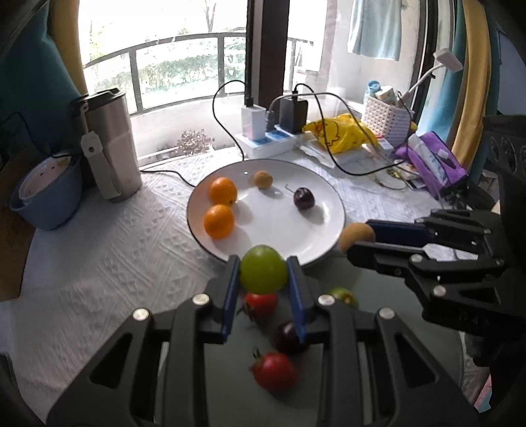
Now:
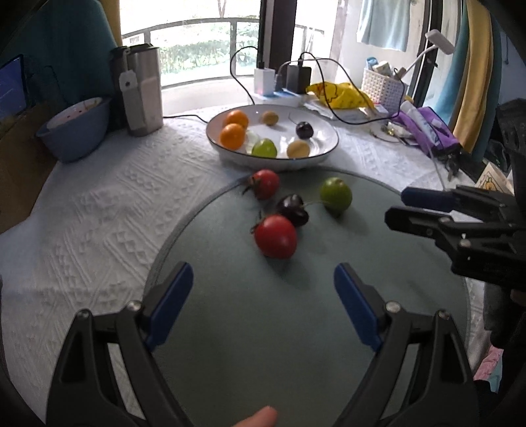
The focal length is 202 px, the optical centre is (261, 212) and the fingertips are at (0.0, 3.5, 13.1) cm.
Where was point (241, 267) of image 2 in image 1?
[244, 400]
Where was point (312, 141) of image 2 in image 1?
[313, 213]
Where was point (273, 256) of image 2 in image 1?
[273, 390]
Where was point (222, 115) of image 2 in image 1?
[206, 184]
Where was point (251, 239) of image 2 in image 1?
[251, 375]
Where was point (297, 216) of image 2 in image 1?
[297, 349]
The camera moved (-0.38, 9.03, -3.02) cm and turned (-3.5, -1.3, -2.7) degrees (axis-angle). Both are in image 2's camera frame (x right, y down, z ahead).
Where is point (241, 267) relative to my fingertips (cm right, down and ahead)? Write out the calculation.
Match in image 1: (244, 400)
Lens distortion: too large to triangulate
Depth by eye: about 14.5 cm
Right of the camera: about -1.4 cm
Down from the camera: about 4.1 cm
From the fingertips = (right, down, depth) - fingertips = (-1.4, 4.1, 14.5) - (0.0, 3.5, 13.1) = (-1.4, 0.6, 1.4) cm
If I closed now, would that point be between the fingertips? maybe
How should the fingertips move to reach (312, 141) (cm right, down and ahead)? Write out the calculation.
Match in image 1: (313, 213)
Lens distortion: too large to triangulate
Depth by eye: about 27.0 cm
Right of the camera: about 7.3 cm
Down from the camera: about -10.1 cm
From the fingertips = (right, down, depth) - fingertips = (7.3, -10.1, 27.0) - (0.0, 3.5, 13.1) = (7.3, -13.6, 13.9) cm
If I closed now, would that point be between the fingertips? no
